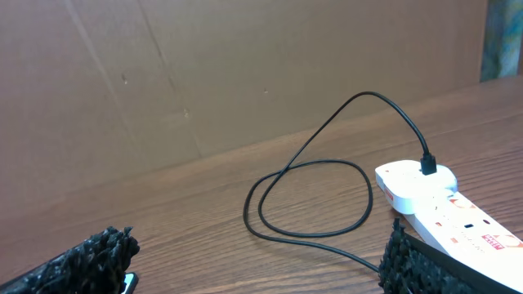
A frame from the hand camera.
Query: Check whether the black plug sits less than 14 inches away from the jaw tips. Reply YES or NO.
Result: YES
